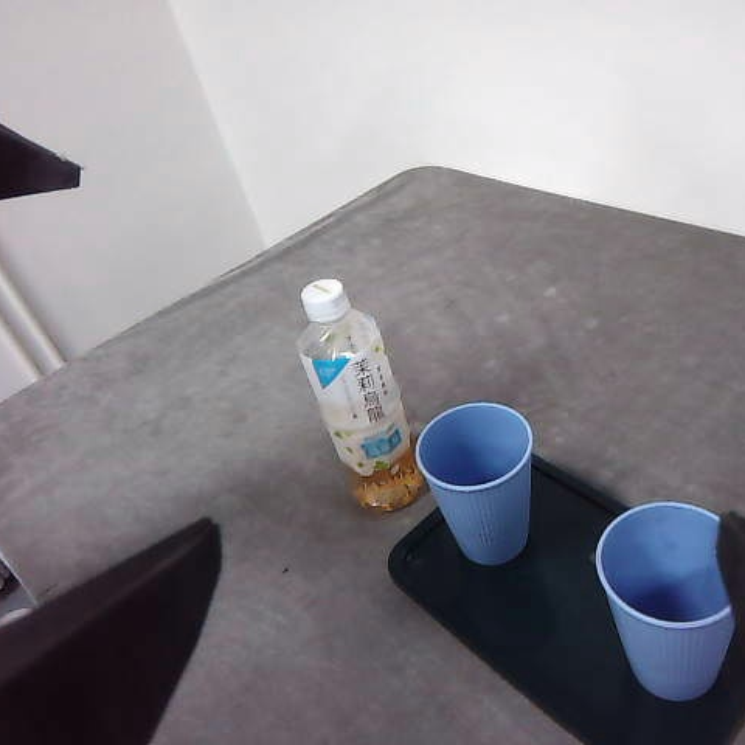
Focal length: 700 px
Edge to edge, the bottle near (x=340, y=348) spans two inches.
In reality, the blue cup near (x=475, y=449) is three inches wide.
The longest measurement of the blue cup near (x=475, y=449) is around five inches.
